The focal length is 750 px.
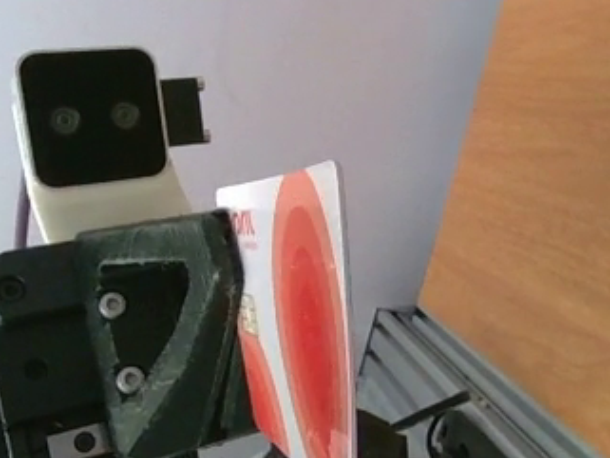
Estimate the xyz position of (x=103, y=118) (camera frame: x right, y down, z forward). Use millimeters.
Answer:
(-62, -34, 237)

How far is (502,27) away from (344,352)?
58.4 cm

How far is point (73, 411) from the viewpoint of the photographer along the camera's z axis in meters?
0.216

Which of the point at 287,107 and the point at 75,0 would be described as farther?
the point at 287,107

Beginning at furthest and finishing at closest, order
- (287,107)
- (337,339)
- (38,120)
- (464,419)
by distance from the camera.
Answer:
(287,107), (464,419), (38,120), (337,339)

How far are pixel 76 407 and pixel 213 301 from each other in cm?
8.3

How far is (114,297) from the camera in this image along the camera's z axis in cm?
20.4

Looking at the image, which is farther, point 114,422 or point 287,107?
point 287,107

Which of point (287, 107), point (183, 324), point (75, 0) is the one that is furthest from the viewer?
point (287, 107)

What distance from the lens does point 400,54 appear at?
0.708 m

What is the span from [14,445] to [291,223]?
13.1 centimetres

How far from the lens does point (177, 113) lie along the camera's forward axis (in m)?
0.252

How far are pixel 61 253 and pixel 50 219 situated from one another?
2.3cm

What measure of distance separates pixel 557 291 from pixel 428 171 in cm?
28.8

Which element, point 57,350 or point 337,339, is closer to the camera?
point 337,339

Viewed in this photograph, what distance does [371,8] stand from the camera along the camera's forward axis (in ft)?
2.279

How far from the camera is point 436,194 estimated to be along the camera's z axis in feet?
2.434

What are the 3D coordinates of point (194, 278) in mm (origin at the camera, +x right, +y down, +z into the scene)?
(-23, 11, 162)

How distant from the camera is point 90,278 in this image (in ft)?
0.683

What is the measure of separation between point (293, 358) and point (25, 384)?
0.375ft

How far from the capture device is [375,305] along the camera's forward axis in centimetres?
76.3

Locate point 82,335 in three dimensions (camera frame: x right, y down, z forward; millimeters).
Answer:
(-64, 31, 219)

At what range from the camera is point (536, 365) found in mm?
470
